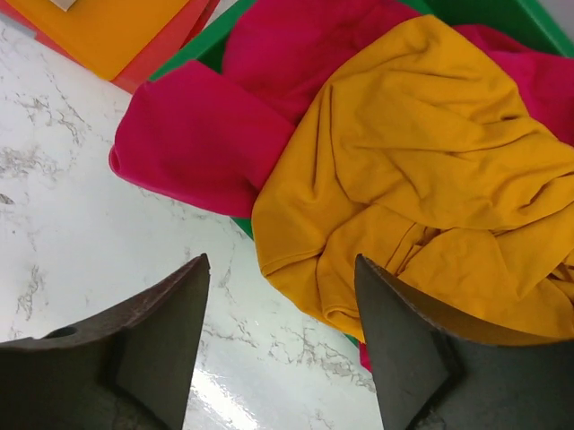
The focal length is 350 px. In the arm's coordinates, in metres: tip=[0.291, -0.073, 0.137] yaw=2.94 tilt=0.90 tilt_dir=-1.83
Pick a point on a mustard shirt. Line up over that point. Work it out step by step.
Mustard shirt: pixel (430, 197)
Where the gripper would land: (274, 255)
Error right in the image ≈ 0.096 m
Error up in the image ≈ 0.033 m
Image right, in the arm's axes = (cos(yaw), sin(yaw)) = (cos(2.94), sin(2.94)) = (-0.980, 0.200)
Image up, in the arm's axes = (-sin(yaw), cos(yaw)) = (-0.200, -0.980)
Move = error right · image right + error up · image up = 0.096 · (-0.980, 0.200) + 0.033 · (-0.200, -0.980) = (-0.101, -0.013) m
Target = tip + move = (0.291, -0.073) + (-0.101, -0.013) = (0.190, -0.086) m
Length of the move = √((-0.101)² + (-0.013)²) = 0.102 m
Lined up before moving (within 0.02 m)? 0.102 ≥ 0.02, so no
